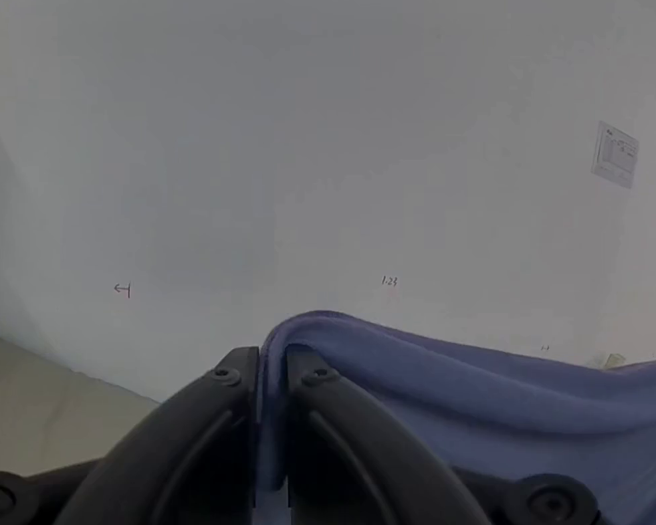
Prompt: How far are the surface at x=578, y=7 and the surface at x=21, y=11 from each other? Round it.
Response: 63 inches

Prompt: How far are the surface at x=459, y=249 and the surface at x=240, y=108 from each other? Round it.
Response: 25 inches

Prompt: How far are the surface at x=23, y=362 and the surface at x=381, y=15 from each other? Round it.
Response: 50 inches

